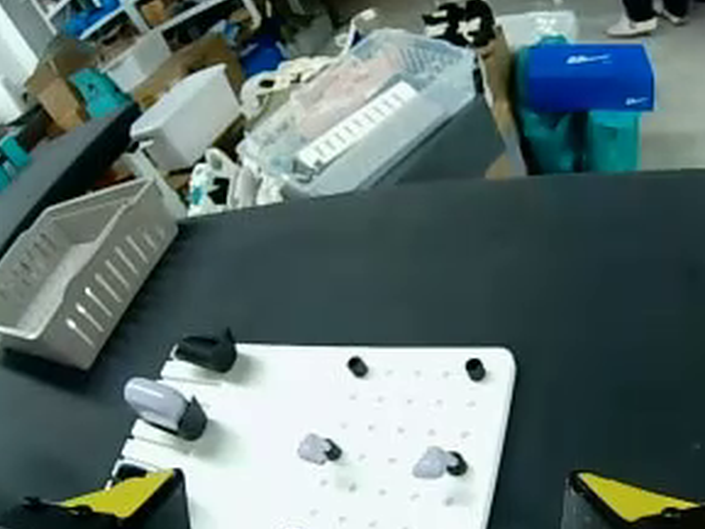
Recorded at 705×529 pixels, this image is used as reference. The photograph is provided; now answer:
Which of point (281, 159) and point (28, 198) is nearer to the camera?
point (281, 159)

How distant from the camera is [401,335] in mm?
354

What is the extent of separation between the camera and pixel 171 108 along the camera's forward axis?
5.791ft

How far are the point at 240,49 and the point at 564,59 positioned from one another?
8.683 ft

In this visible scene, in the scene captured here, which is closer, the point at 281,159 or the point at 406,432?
the point at 406,432

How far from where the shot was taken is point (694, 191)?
1.063ft

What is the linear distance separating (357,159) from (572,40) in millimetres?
1050

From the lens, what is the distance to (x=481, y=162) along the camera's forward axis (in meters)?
0.845

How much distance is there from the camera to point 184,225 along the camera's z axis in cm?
63.2

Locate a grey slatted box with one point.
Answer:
[76,266]

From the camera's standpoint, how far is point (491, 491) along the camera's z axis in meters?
0.243

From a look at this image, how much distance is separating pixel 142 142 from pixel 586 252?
5.767 feet

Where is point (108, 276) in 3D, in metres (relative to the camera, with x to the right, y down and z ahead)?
(-0.274, 0.011, 0.533)

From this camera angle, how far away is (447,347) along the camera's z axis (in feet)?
1.083

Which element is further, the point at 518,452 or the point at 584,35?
the point at 584,35

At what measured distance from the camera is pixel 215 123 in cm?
185.5

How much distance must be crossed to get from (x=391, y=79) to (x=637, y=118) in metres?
0.656

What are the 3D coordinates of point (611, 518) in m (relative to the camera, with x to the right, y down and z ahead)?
(0.045, 0.044, 0.074)
